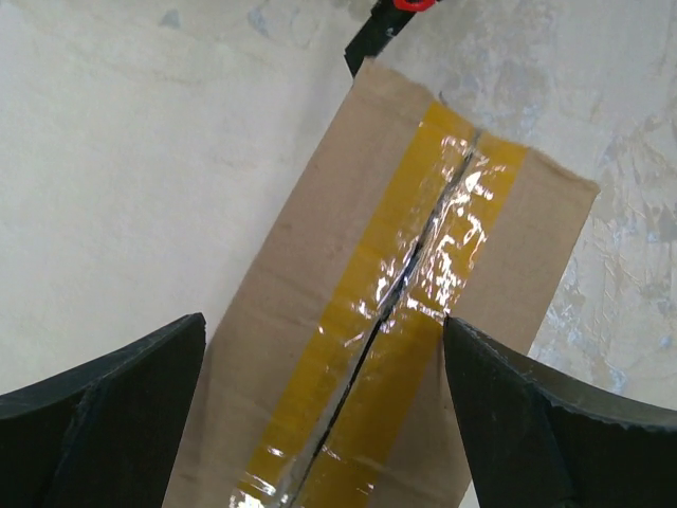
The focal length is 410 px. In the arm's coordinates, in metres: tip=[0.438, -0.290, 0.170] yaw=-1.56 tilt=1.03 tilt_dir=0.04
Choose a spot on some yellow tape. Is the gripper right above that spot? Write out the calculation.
Yellow tape: at (344, 473)
Where the gripper would land: (324, 325)
Offset right in the image ≈ 0.007 m
Offset up in the image ≈ -0.053 m
Image right, in the arm's axes = (cos(yaw), sin(yaw)) = (cos(-1.56), sin(-1.56)) = (0.011, -1.000)
Image up, in the arm's axes = (-sin(yaw), cos(yaw)) = (1.000, 0.011)
Move = offset right · image right + offset up · image up = 0.007 · (0.011, -1.000) + (-0.053) · (1.000, 0.011) = (-0.053, -0.008) m
Goal = tip + move = (0.438, -0.290) + (-0.053, -0.008) = (0.385, -0.298) m
Length of the move = √((-0.053)² + (-0.008)²) = 0.054 m
Lined up (within 0.02 m)? 0.054 ≥ 0.02, so no
